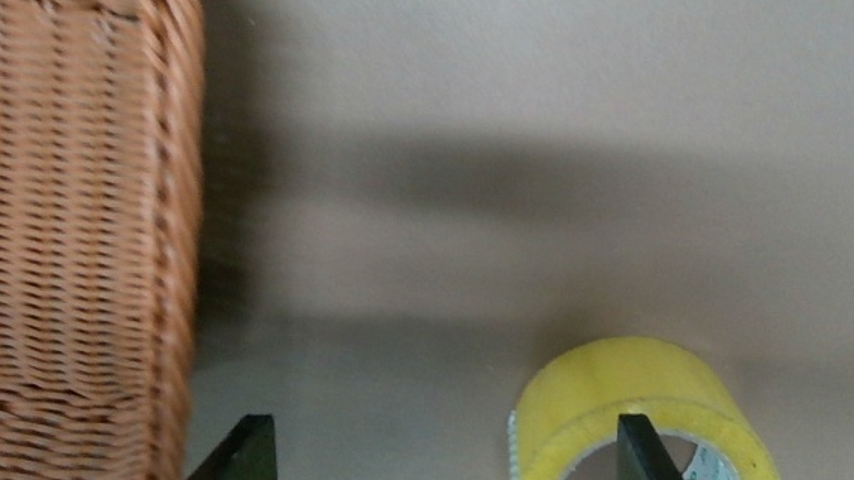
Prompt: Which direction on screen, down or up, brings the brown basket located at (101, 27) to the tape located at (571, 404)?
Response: down

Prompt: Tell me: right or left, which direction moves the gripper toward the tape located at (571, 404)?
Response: right

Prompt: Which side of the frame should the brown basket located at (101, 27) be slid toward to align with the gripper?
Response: right

